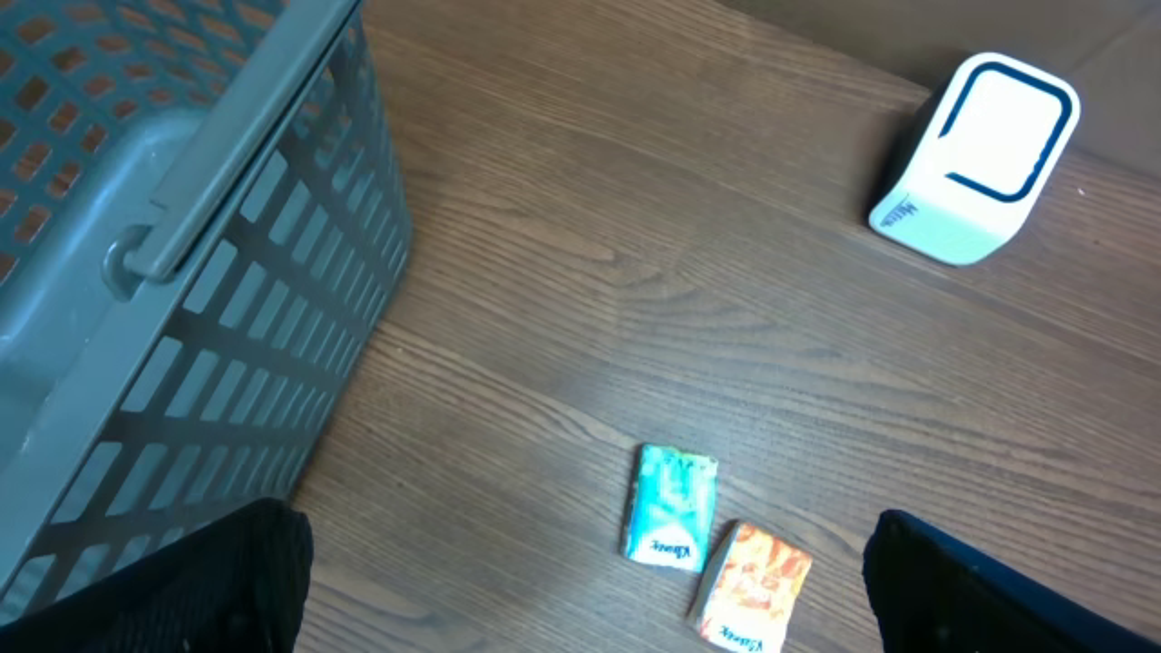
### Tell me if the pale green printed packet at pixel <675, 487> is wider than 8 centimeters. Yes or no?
no

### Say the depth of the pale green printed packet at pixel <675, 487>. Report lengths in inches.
The depth is 15.3 inches.

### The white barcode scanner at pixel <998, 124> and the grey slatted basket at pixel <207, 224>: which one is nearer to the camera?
Pretty sure it's the grey slatted basket.

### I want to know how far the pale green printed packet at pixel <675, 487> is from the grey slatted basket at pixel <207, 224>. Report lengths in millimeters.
approx 309 millimeters

